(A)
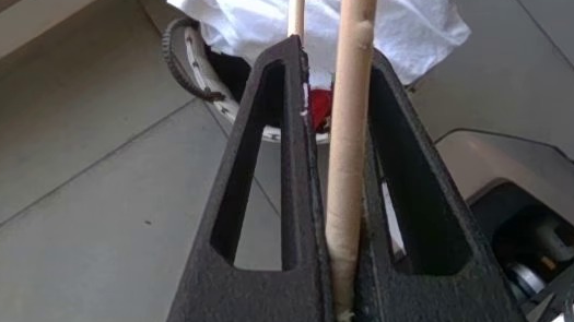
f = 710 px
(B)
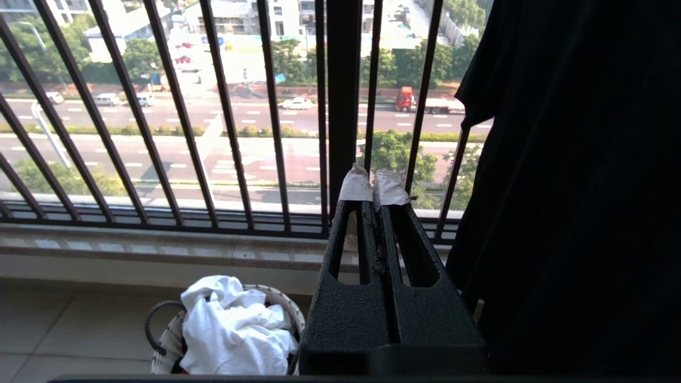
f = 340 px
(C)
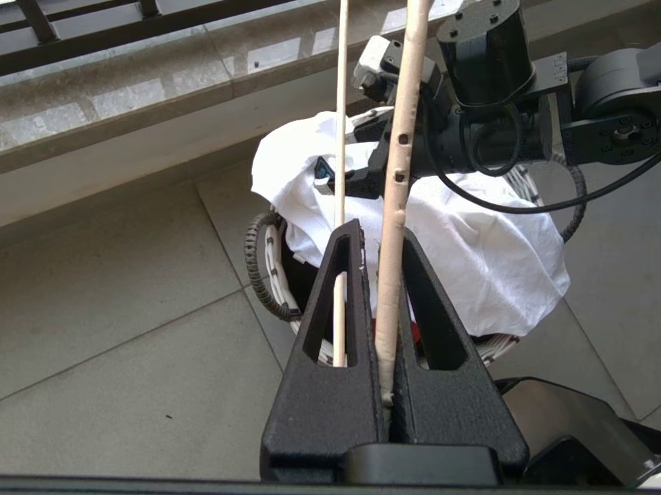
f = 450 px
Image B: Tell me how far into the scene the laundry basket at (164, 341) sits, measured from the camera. Approximately 0.92 m.
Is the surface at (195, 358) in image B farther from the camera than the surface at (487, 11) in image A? No.
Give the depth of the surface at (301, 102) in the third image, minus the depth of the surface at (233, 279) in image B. -0.17 m.
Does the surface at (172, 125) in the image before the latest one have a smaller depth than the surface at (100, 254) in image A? Yes.
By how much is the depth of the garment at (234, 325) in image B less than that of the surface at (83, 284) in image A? 0.45 m.
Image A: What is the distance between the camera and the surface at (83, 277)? Approximately 1.32 m.
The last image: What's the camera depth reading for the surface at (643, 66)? Approximately 0.29 m.
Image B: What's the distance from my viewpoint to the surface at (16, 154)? Approximately 1.12 m.
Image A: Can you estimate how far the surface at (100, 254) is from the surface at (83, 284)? Approximately 0.06 m.
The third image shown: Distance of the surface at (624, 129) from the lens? Approximately 0.30 m.
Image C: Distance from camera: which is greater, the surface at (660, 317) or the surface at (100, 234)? The surface at (660, 317).
